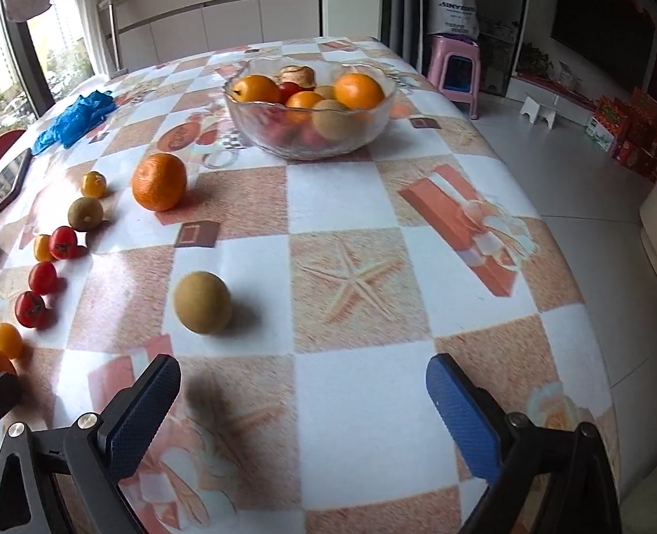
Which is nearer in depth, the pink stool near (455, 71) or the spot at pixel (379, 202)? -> spot at pixel (379, 202)
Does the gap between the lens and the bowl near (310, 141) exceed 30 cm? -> no
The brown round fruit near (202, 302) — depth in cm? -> 10.9
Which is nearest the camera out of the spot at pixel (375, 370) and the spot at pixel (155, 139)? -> spot at pixel (375, 370)
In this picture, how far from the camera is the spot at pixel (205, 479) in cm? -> 8.7
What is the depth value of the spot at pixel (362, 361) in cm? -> 12.0
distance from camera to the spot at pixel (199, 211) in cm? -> 16.8
